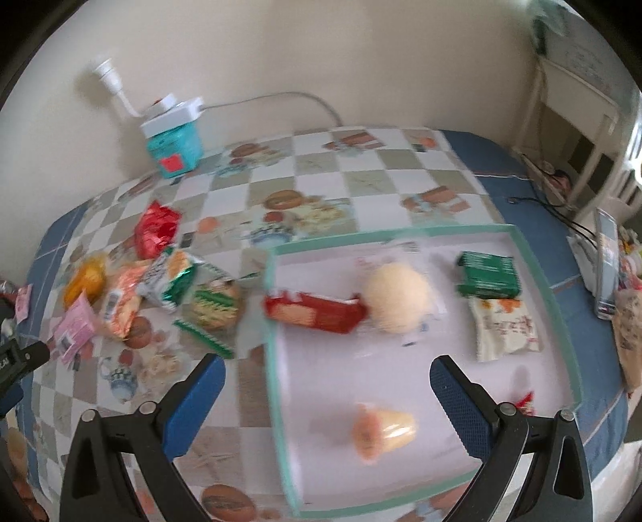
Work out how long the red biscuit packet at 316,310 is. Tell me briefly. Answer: 76 millimeters.
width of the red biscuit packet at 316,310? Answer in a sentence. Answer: I'd put it at 23 millimeters.
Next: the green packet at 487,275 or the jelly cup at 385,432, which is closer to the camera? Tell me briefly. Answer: The jelly cup, I think.
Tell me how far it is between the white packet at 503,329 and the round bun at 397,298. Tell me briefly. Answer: Best guess: 113 millimeters.
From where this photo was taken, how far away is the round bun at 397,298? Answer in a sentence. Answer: The depth is 181 millimeters.
